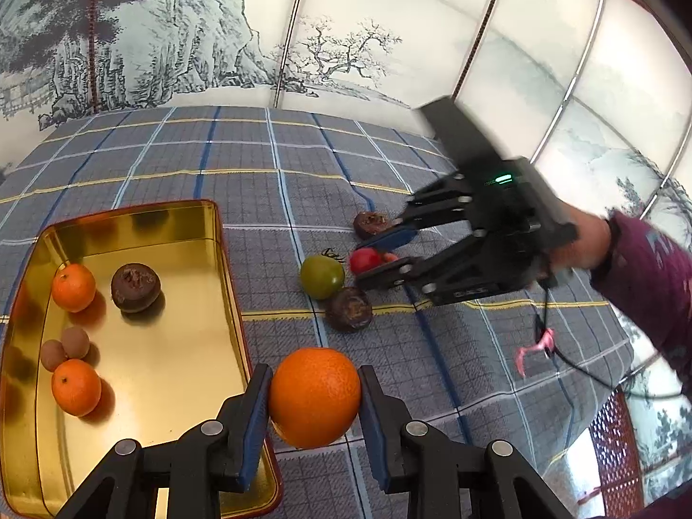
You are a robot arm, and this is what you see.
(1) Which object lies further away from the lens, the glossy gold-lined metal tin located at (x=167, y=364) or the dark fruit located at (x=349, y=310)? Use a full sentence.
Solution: Between the glossy gold-lined metal tin located at (x=167, y=364) and the dark fruit located at (x=349, y=310), the greater distance from the camera belongs to the dark fruit.
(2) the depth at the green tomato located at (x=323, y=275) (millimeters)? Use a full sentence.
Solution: The green tomato located at (x=323, y=275) lies at roughly 239 mm from the camera.
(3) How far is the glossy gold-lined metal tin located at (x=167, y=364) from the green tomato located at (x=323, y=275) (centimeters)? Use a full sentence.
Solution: Measured point to point, the glossy gold-lined metal tin located at (x=167, y=364) and the green tomato located at (x=323, y=275) are 14.1 cm apart.
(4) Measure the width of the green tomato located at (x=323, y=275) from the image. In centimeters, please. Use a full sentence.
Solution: A gripper closing on the green tomato located at (x=323, y=275) needs an opening of about 3.7 cm.
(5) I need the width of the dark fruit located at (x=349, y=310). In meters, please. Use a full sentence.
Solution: For the dark fruit located at (x=349, y=310), the width is 0.037 m.
